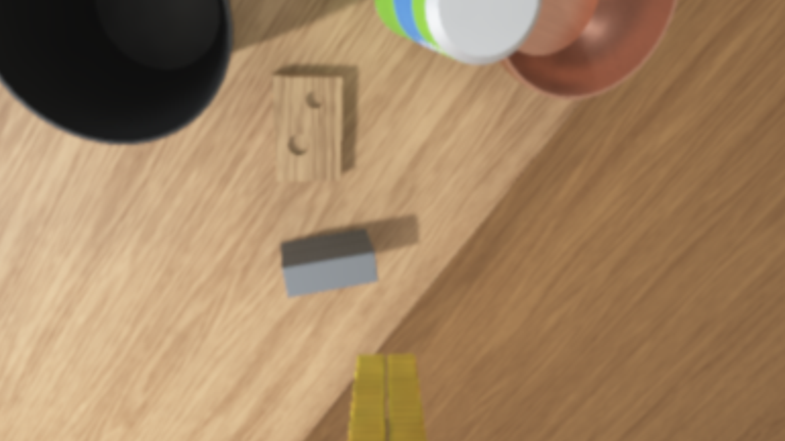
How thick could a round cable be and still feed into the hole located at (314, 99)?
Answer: 1 centimeter
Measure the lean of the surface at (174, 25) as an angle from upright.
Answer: 90 deg
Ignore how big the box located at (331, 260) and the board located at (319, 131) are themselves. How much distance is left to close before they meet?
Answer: 5 centimeters
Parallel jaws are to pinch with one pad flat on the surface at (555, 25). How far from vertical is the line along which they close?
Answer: 0 deg
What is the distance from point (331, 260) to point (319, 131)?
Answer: 9 centimeters
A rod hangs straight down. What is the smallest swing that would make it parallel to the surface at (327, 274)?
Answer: 90 deg
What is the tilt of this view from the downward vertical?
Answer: 26 deg
